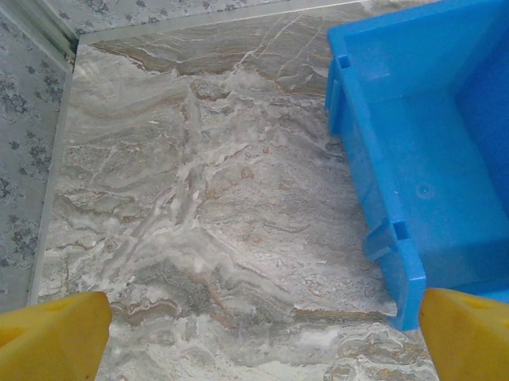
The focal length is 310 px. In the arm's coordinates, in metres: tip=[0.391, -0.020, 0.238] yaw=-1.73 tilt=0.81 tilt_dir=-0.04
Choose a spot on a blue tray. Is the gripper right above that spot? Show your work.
Blue tray: at (417, 98)
Going straight down, the gripper lands at: (292, 308)
Error right in the image: about 0.146 m
Error up in the image: about 0.216 m
Image right, in the arm's axes = (cos(yaw), sin(yaw)) = (cos(-1.73), sin(-1.73)) = (-0.159, -0.987)
Image up, in the arm's axes = (-sin(yaw), cos(yaw)) = (0.987, -0.159)
Move = error right * image right + error up * image up = 0.146 * (-0.159, -0.987) + 0.216 * (0.987, -0.159) = (0.190, -0.178) m
Target = tip + move = (0.391, -0.020) + (0.190, -0.178) = (0.581, -0.198) m
Distance to move = sqrt(0.190^2 + (-0.178)^2) = 0.260 m
Lined up (within 0.02 m)? 0.260 >= 0.02, so no
